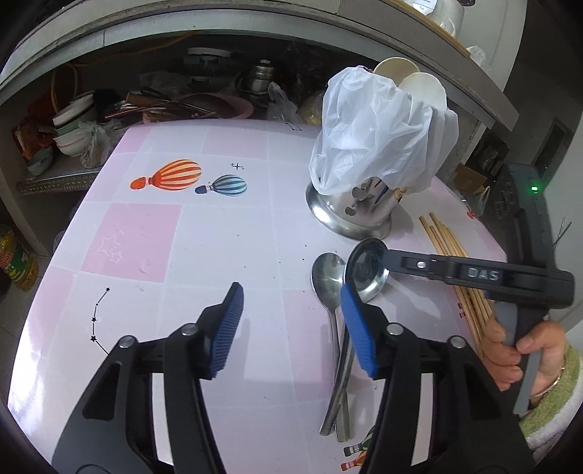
farther one between the spot at pixel x=385, y=366 and the spot at pixel x=462, y=302: The spot at pixel x=462, y=302.
sensor-to-spot at pixel x=259, y=254 distance: 208 mm.
camera range to the spot at pixel x=382, y=124: 147 mm.
closer to viewer the spot at pixel x=238, y=93 vs the spot at pixel x=358, y=380: The spot at pixel x=358, y=380.
estimated 3D distance, the spot at pixel x=259, y=254 to the spot at pixel x=358, y=380: 143 mm.
depth reading for the spot at pixel x=346, y=266: 188 mm.
real distance the spot at pixel x=382, y=124 to the spot at pixel x=385, y=366: 157 mm.
